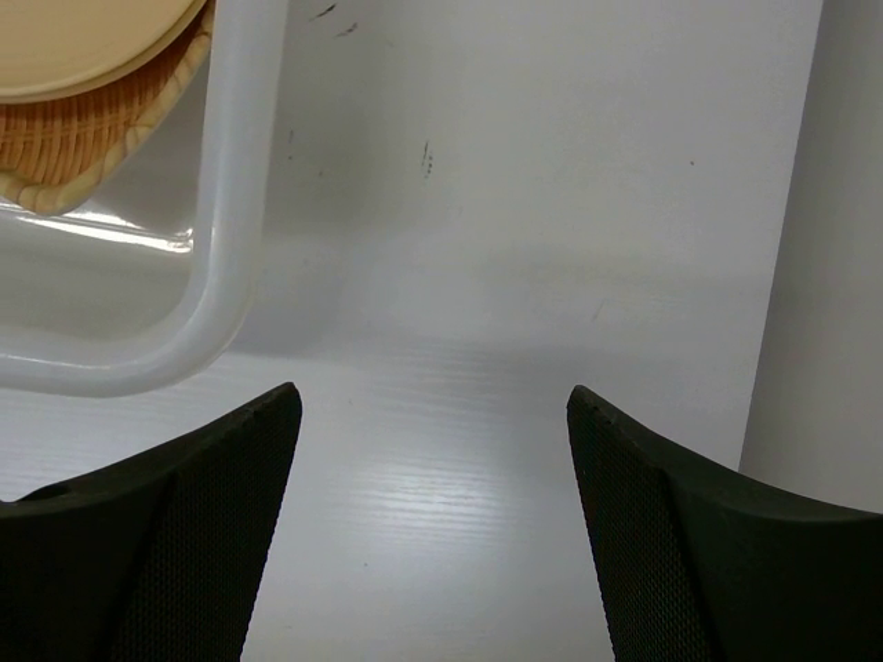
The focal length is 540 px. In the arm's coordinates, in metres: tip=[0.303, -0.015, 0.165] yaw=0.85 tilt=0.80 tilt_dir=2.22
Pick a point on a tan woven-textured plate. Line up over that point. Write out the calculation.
Tan woven-textured plate: pixel (62, 145)
Going straight down, the gripper lands at: (389, 336)
Gap right in the image ≈ -0.133 m
Gap up in the image ≈ 0.085 m
Image right, in the arm's axes = (cos(yaw), sin(yaw)) = (cos(0.85), sin(0.85)) = (0.660, 0.751)
Image up, in the arm's axes = (-sin(yaw), cos(yaw)) = (-0.751, 0.660)
Move = gap right × image right + gap up × image up = -0.133 × (0.660, 0.751) + 0.085 × (-0.751, 0.660) = (-0.152, -0.044) m
New position = tip + move = (0.303, -0.015) + (-0.152, -0.044) = (0.151, -0.059) m
Length of the move = √((-0.152)² + (-0.044)²) = 0.158 m
Lined up already (within 0.02 m)? 0.158 ≥ 0.02, so no
